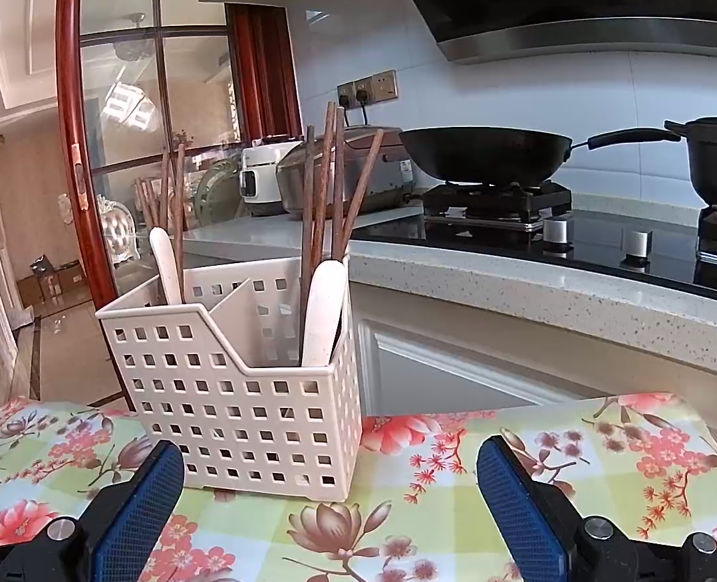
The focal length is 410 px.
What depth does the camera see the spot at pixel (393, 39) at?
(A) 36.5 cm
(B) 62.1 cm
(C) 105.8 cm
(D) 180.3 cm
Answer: C
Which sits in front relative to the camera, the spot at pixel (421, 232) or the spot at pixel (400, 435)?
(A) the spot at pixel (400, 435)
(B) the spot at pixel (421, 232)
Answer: A
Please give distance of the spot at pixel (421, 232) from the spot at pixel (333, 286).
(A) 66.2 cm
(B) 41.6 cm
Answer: B
